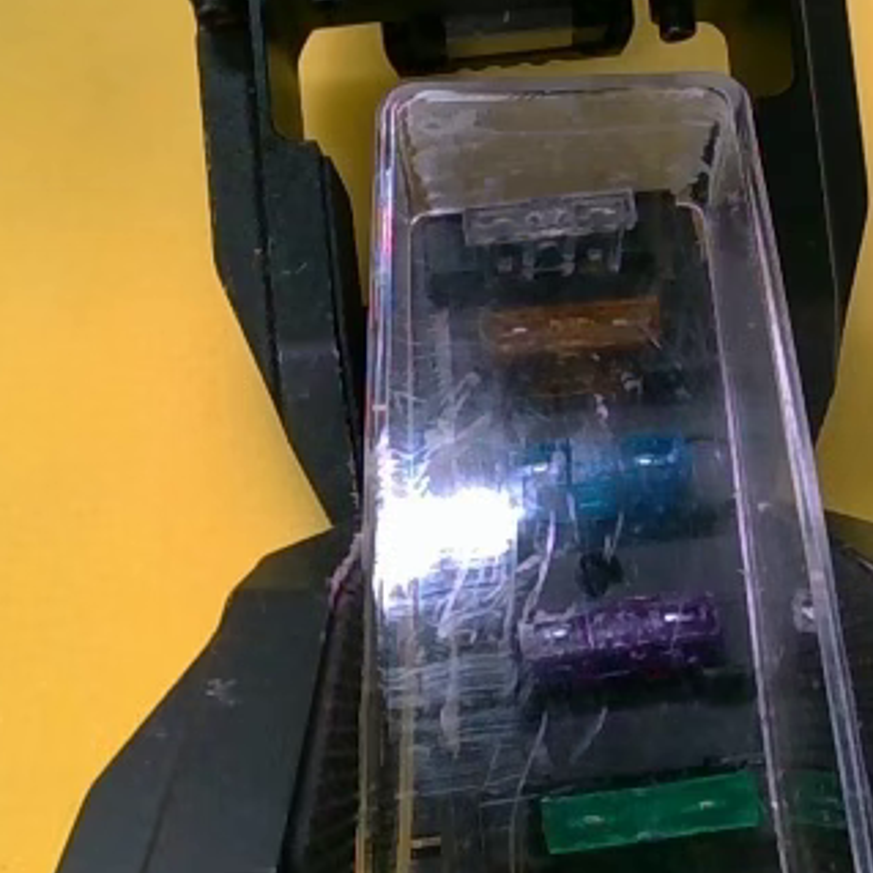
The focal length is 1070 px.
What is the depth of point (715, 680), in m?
0.09
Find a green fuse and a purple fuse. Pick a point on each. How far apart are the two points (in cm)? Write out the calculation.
Green fuse: pixel (589, 822), depth ≈ 8.4 cm
Purple fuse: pixel (633, 636), depth ≈ 8.9 cm
Difference across the image ≈ 1.4 cm
Depth difference = 8.9 − 8.4 = 0.5 cm
Distance = √(difference across the image² + depth difference²) = √(1.4² + 0.5²) = 1.5 cm
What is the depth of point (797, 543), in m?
0.09
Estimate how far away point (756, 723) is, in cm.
8.7
